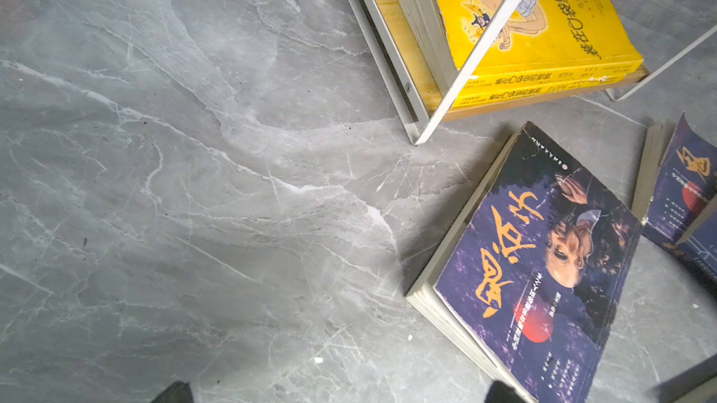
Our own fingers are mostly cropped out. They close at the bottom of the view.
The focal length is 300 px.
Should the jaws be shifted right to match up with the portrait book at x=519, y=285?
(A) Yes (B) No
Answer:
A
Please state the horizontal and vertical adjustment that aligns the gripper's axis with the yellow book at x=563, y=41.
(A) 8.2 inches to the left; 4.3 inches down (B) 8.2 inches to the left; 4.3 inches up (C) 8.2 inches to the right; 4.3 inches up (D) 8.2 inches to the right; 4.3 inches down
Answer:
C
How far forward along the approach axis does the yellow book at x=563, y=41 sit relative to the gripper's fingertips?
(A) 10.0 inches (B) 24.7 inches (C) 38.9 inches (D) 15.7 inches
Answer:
A
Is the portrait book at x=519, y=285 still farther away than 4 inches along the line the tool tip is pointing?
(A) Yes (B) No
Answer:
A
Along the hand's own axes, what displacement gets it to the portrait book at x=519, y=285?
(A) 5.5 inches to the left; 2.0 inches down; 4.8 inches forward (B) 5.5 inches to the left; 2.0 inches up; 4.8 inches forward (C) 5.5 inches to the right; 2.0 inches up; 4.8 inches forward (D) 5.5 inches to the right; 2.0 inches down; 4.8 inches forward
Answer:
D
